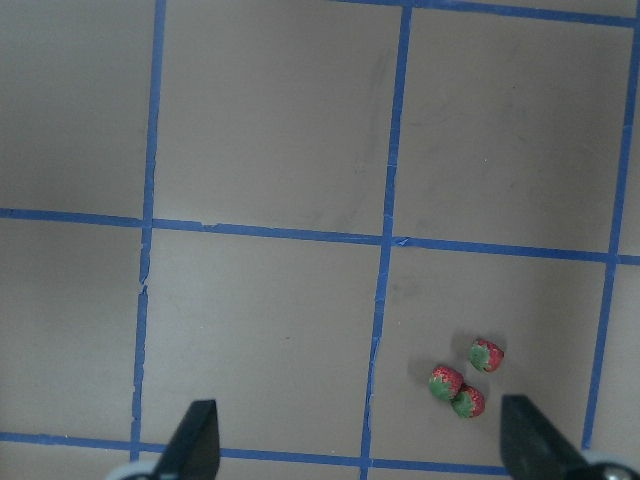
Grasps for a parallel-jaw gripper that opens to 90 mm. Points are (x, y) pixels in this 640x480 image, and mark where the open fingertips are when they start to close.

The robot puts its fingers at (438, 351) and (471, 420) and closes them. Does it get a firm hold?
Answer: Yes

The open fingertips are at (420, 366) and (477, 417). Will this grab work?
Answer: Yes

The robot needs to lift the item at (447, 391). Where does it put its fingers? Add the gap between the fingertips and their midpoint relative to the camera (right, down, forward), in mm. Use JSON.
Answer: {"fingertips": [[440, 406], [467, 370]], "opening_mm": 47, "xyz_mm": [138, 153, 482]}

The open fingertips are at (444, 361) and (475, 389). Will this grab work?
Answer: No

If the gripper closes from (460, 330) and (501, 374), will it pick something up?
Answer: Yes

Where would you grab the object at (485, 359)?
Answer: [[463, 370], [498, 334]]

